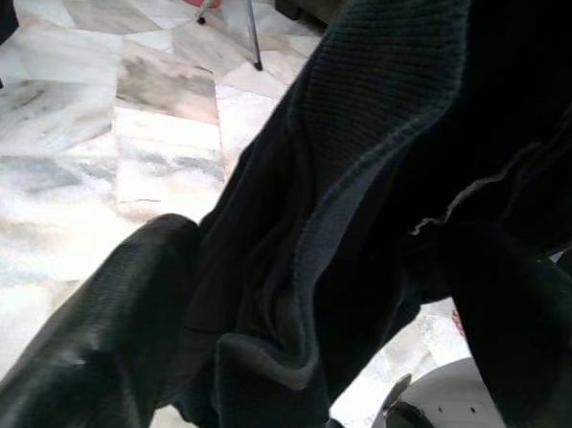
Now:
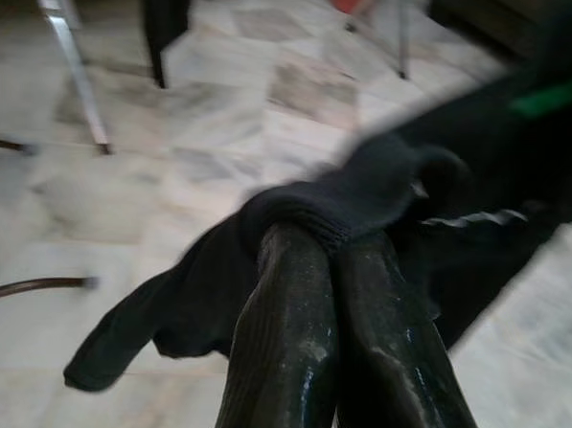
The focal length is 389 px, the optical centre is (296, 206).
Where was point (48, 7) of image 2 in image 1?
out of view
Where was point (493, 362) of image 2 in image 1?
hidden
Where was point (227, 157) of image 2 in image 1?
[72, 161]
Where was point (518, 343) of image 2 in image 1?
hidden
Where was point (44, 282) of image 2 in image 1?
out of view
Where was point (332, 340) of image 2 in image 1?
on the gripper
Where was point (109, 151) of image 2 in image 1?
out of view
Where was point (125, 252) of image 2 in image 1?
out of view
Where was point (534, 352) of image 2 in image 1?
hidden
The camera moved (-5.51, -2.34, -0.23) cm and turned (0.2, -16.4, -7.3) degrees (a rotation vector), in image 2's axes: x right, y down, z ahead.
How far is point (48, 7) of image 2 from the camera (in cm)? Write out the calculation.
Match in image 1: out of view, so can't triangulate
Estimated depth ≈ 89.3 cm
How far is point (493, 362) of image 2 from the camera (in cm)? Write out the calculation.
Match in image 1: hidden, so can't triangulate
Estimated depth ≈ 88.7 cm
